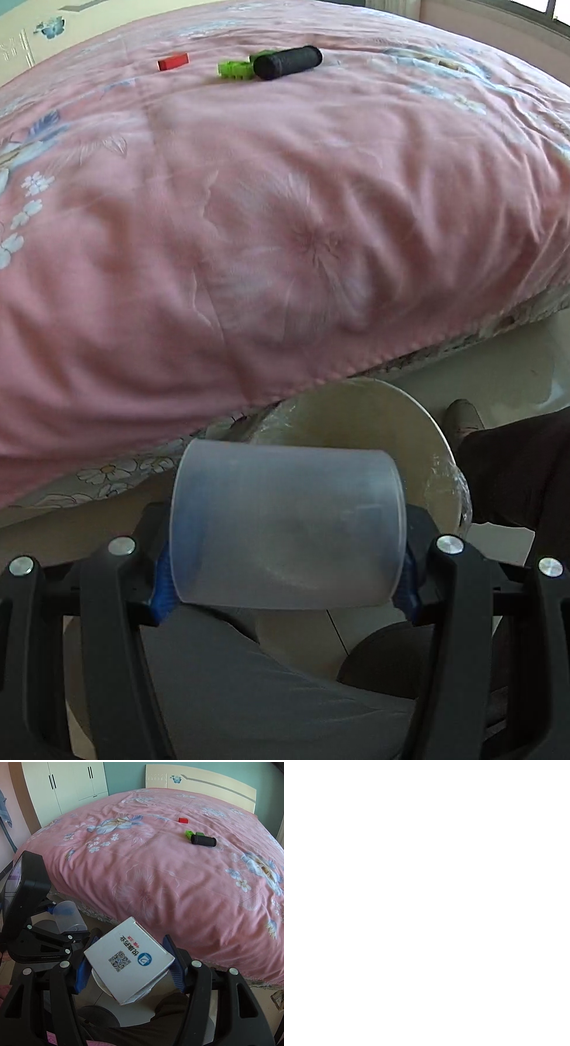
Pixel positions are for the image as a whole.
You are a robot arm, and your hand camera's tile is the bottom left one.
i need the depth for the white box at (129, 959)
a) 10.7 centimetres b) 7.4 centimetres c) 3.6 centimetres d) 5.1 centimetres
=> b)
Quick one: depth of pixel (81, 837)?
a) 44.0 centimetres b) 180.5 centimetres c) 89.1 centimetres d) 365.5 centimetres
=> a)
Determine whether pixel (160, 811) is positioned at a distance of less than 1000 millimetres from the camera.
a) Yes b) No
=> a)
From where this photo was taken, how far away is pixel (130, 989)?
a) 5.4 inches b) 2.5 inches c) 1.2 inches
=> b)
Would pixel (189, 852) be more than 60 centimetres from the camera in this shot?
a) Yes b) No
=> b)
